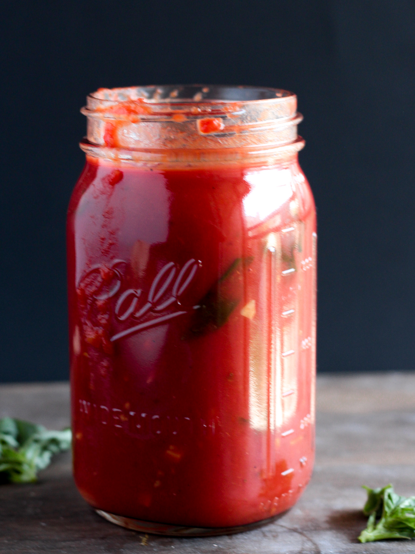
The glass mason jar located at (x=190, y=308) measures 9.3 centimetres across.
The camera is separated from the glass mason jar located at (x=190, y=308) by 42.0 centimetres.
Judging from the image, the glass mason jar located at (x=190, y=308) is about 17.2 centimetres long.
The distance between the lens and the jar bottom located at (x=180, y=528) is 44.0 centimetres.
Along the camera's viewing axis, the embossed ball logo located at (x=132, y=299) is 42.6 centimetres out.
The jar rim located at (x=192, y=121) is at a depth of 41.5 centimetres.
